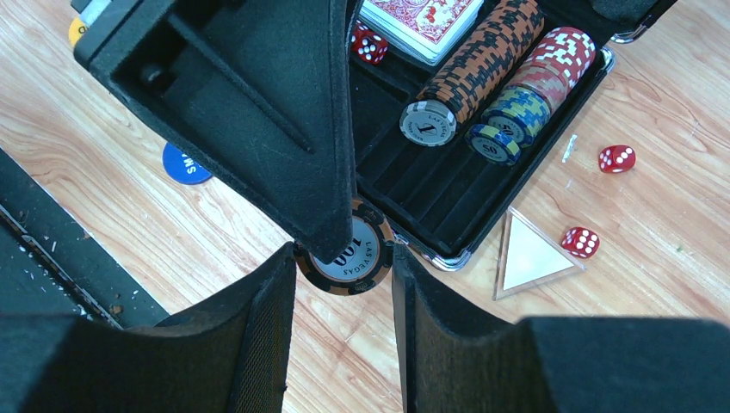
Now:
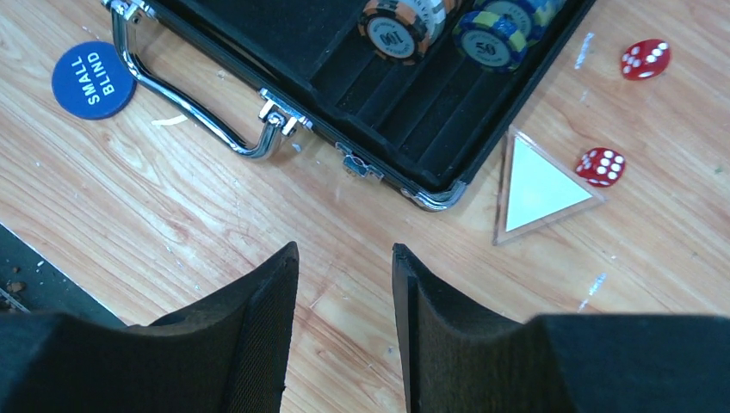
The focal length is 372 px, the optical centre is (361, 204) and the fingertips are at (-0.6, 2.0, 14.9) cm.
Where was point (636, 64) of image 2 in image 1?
[609, 163]
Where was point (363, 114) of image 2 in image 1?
[394, 193]
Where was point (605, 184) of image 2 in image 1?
[583, 256]
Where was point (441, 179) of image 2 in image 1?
[452, 247]
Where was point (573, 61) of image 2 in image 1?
[561, 156]
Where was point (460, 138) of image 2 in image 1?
[469, 214]
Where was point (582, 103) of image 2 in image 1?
[567, 189]
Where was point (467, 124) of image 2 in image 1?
[475, 204]
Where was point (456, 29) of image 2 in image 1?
[467, 134]
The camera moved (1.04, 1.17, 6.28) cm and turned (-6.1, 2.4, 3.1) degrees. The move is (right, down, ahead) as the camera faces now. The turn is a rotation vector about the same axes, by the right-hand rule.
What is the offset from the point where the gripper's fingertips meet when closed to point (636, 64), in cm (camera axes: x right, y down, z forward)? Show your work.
In image 1: (609, 163)
Lens distortion: small
Corrected for the turn = (609, 163) rotated by (6.1, -2.4, -3.1) degrees = (588, 111)
Disparity in x = 588 - 636 = -48 px
Pixels from centre = 588 - 361 = 227 px
Depth = (focal length * move right - pixels from centre * move ahead) / disparity = (372 * 1.04 - 227 * 6.28) / (-48) = (386.88 - 1425.56) / (-48) = -1038.68 / (-48) = 21.6 cm
Right of the camera ≈ 16.2 cm
Down from the camera ≈ -8.3 cm
From the fingertips = (right, down, depth) - fingertips = (16.2, -8.3, 21.6) - (-0.6, 2.0, 14.9) = (16.8, -10.3, 6.7) cm
Between the fingers? no
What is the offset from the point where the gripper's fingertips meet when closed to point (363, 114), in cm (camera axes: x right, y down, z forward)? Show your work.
In image 1: (394, 193)
Lens distortion: small
Corrected for the turn = (394, 193) rotated by (6.1, -2.4, -3.1) degrees = (377, 152)
Disparity in y = 152 - 114 = 38 px
Pixels from centre = 152 - 204 = -52 px
Depth = (focal length * move down - pixels from centre * move ahead) / disparity = (372 * 1.17 - (-52) * 6.28) / 38 = (435.24 - (-326.56)) / 38 = 761.8 / 38 = 20.0 cm
Right of the camera = (x - centre x) * depth / focal length = (363 - 361) * 20.0 / 372 = 0.1 cm
Down from the camera = (y - centre y) * depth / focal length = (114 - 204) * 20.0 / 372 = -4.8 cm
From the fingertips = (right, down, depth) - fingertips = (0.1, -4.8, 20.0) - (-0.6, 2.0, 14.9) = (0.7, -6.8, 5.1) cm
Between the fingers? no
